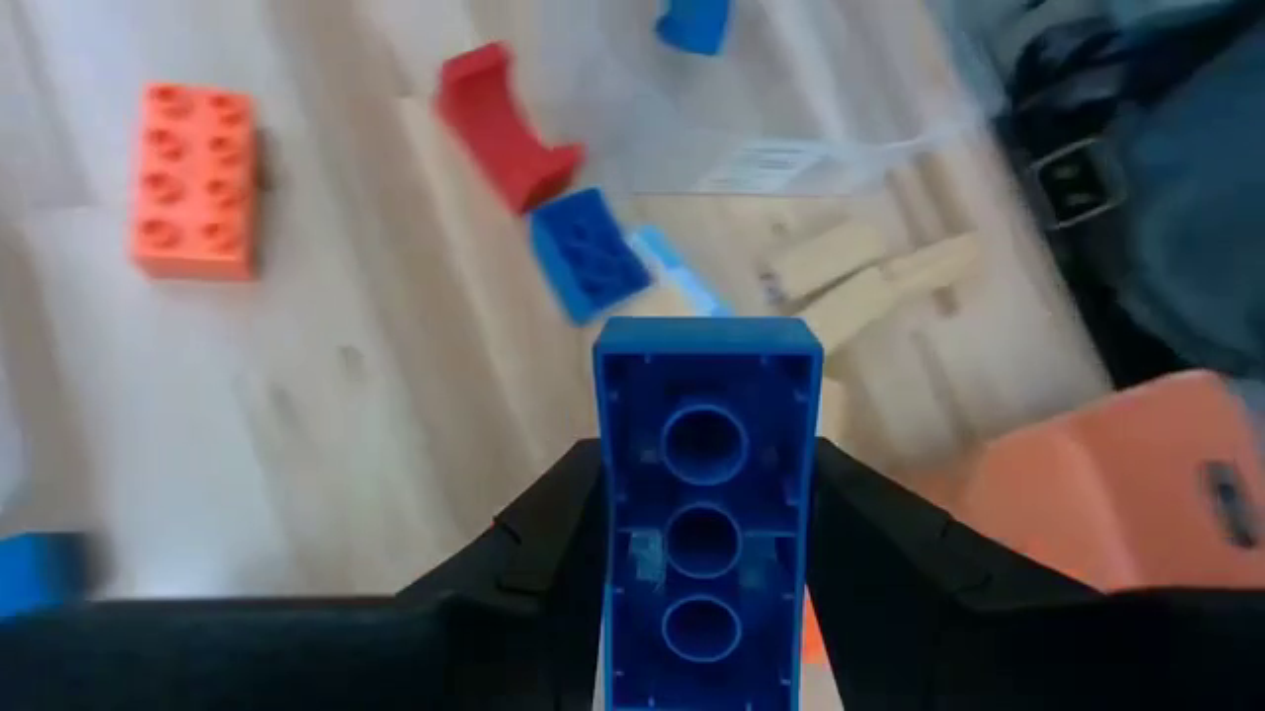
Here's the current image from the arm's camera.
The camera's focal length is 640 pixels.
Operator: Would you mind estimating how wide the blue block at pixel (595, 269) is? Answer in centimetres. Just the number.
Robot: 3.6
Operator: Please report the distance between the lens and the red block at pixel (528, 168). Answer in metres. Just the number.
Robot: 0.257
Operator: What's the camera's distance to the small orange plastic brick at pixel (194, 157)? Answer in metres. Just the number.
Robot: 0.215
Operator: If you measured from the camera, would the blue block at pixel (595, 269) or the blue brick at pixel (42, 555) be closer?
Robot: blue brick
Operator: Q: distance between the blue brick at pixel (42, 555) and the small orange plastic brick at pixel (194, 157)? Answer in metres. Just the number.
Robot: 0.130
